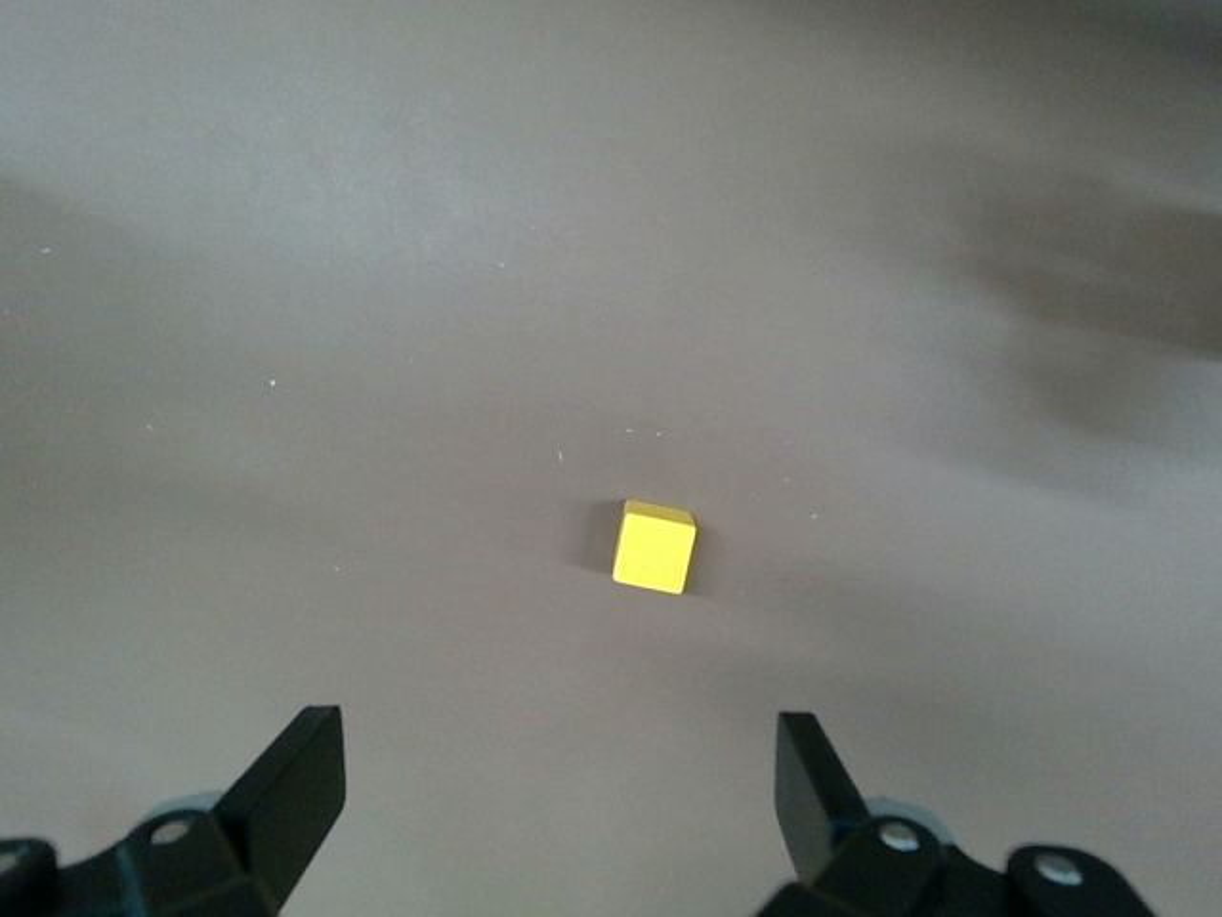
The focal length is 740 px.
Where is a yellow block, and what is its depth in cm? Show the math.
Location: (655, 533)
Opposite edges: (646, 586), (662, 508)
Span in the image = √((662 − 646)² + (586 − 508)²) = 80 px
Actual span ≈ 5.6 cm
Depth = focal length × actual span ÷ span in the image = 740 × 5.6 ÷ 80 = 51.8 cm
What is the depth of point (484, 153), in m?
0.515
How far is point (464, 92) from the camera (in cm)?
50.9
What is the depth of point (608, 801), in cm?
58.7
